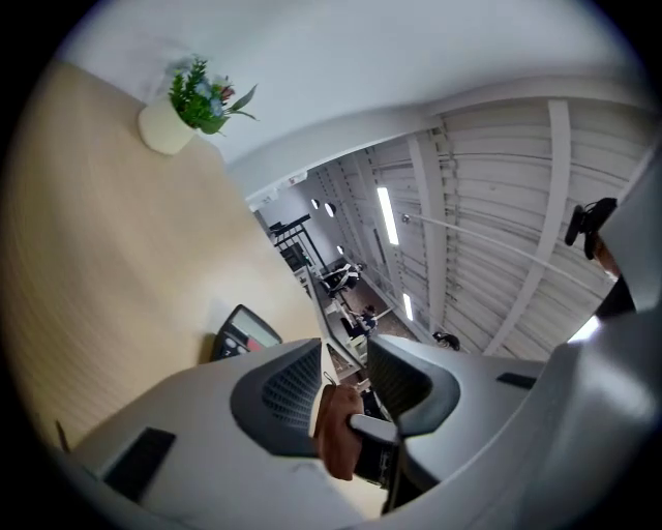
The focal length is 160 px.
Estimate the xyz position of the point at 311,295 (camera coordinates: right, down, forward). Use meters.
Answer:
(-0.309, 0.336, 1.477)

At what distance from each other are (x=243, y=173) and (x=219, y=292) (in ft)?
3.67

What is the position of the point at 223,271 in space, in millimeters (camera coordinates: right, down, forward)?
(-250, 22, 277)

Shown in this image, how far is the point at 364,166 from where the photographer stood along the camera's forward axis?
340.3 cm

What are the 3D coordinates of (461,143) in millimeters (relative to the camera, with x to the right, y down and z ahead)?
(1425, -1424, 1321)

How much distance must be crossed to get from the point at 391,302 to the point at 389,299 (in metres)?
0.12

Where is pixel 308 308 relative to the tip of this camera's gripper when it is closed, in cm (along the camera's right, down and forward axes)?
(-20.3, 21.5, 72.7)

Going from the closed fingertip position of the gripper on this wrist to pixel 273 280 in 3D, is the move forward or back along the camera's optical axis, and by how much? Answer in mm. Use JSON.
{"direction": "forward", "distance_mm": 445}

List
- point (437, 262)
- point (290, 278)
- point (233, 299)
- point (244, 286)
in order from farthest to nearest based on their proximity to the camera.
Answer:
point (437, 262), point (290, 278), point (244, 286), point (233, 299)

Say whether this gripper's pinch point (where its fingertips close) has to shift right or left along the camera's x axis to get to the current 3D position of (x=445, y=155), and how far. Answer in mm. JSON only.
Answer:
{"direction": "right", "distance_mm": 1367}

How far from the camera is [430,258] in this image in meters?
2.80

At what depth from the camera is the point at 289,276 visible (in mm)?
811

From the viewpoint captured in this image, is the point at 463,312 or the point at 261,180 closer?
the point at 261,180

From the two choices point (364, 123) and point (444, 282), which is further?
point (444, 282)

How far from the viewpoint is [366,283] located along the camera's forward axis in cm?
496.0

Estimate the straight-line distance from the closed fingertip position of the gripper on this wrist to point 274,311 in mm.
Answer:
388

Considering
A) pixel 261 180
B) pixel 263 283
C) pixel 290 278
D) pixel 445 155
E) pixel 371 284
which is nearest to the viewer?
pixel 263 283

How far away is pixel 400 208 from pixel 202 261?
3.64 meters

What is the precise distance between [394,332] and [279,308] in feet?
16.14

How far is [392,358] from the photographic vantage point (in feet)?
0.26

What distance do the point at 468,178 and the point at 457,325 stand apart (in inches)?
136.49

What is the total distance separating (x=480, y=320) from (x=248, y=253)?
397.3 cm

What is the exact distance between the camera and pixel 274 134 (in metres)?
0.75

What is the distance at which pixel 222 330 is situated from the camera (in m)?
0.17

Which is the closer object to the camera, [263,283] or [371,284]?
[263,283]

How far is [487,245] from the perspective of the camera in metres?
1.80

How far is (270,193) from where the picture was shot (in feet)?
5.71
